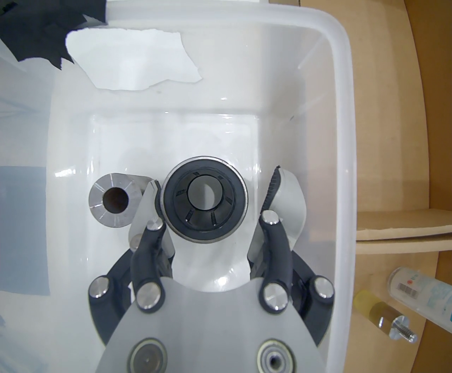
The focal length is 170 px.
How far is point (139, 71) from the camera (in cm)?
10.9
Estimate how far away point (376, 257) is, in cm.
17.3
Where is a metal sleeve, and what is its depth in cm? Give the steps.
Location: (113, 201)
Opposite edges: (102, 224), (126, 174)
Size in the image = √((126 - 102)² + (224 - 174)²) = 55 px
Real size ≈ 3.8 cm
Depth = focal length · real size / size in the image = 170 · 3.8 / 55 = 11.7 cm
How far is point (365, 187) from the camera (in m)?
0.174
